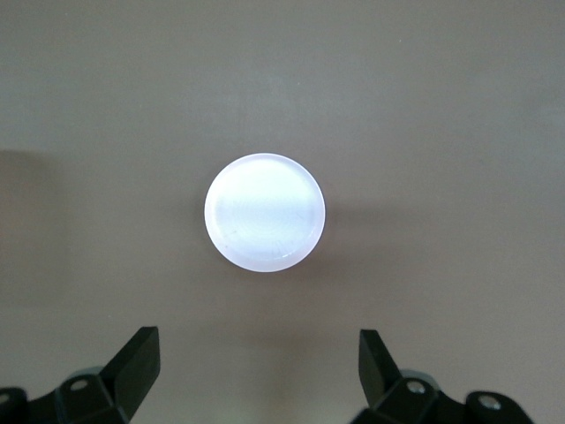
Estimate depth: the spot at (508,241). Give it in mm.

551 millimetres

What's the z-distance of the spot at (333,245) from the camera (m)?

0.553 metres

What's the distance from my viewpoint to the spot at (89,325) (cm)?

57.6 centimetres

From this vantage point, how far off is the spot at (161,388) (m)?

0.596 metres

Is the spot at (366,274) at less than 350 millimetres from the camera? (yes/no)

no

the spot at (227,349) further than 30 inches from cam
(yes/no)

no

